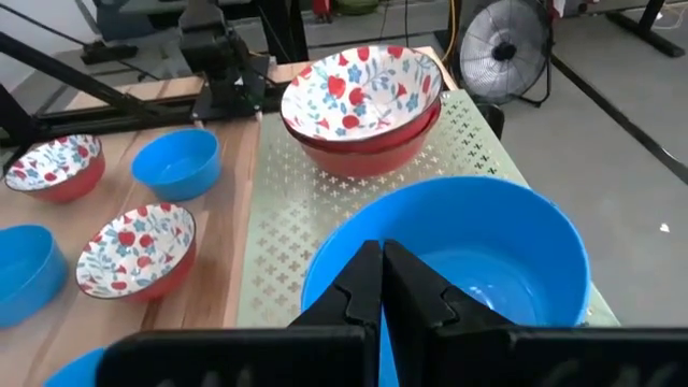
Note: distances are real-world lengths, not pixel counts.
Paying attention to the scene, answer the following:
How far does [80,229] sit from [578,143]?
209.1 cm

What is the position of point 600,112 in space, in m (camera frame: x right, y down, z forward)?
(1.444, -0.469, 1.977)

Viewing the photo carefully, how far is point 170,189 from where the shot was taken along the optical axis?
1.497 feet

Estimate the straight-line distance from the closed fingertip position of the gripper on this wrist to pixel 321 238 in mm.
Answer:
143

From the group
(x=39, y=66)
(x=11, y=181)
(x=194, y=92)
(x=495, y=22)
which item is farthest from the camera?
(x=495, y=22)

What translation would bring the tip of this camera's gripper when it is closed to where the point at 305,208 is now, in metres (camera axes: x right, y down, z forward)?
(-0.044, -0.008, 0.162)

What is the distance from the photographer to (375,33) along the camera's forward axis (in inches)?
120.74

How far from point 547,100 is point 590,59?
68.2 centimetres

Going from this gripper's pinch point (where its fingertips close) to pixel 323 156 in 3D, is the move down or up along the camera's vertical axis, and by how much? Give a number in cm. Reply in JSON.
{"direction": "up", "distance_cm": 4.4}

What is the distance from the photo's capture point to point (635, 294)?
1.219 m

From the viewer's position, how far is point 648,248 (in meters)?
1.343

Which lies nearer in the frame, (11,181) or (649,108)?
(11,181)

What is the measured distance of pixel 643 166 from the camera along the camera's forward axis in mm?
1654

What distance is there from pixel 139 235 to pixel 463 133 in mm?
380

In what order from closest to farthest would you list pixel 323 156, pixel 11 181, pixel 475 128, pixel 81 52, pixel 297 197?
pixel 323 156
pixel 297 197
pixel 475 128
pixel 11 181
pixel 81 52

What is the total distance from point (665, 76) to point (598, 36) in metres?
0.689

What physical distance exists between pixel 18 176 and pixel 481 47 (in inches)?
77.53

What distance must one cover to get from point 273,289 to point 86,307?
296 millimetres

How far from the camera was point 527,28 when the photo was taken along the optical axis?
184.6cm

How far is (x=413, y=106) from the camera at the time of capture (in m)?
0.284

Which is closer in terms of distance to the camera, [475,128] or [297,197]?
[297,197]

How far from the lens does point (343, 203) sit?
0.272m

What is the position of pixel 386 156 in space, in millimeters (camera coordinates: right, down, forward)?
(25, -26, 237)

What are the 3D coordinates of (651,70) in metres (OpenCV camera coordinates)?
(1.973, -0.805, 2.242)

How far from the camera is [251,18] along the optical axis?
1.033m

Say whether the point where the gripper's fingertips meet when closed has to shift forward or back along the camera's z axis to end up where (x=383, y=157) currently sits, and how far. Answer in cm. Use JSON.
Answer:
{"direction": "forward", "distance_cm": 12.7}
